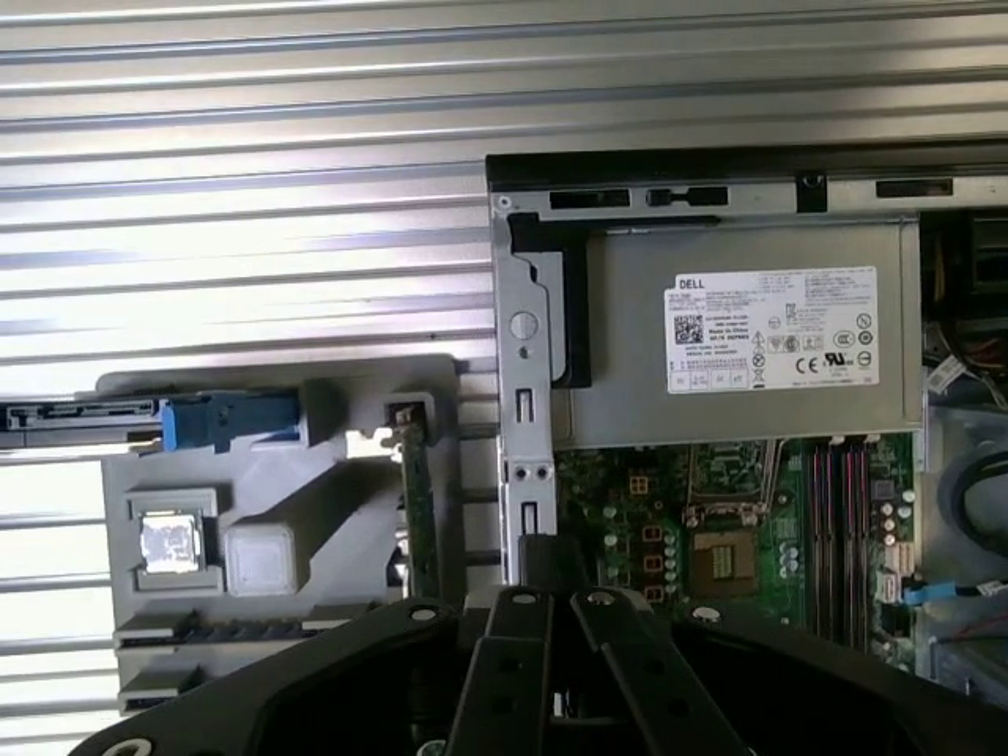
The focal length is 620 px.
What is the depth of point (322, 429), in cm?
35.9
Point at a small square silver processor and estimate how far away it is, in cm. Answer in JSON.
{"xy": [169, 534], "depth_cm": 36.3}
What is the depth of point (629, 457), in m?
0.365
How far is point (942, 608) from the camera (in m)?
0.388
